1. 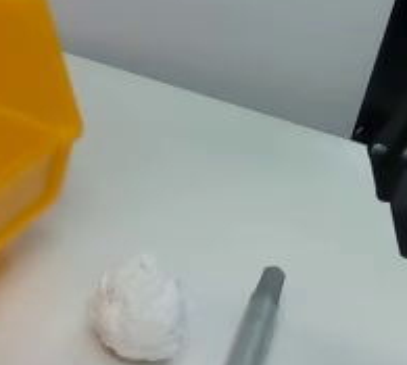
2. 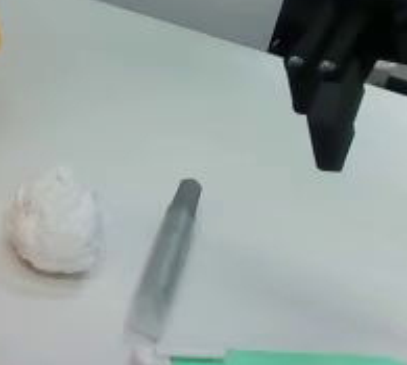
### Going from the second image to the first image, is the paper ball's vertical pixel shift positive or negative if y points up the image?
Negative.

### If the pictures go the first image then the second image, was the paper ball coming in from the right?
Yes.

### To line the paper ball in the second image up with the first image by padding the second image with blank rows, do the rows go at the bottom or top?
Top.

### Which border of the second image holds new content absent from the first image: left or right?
Right.

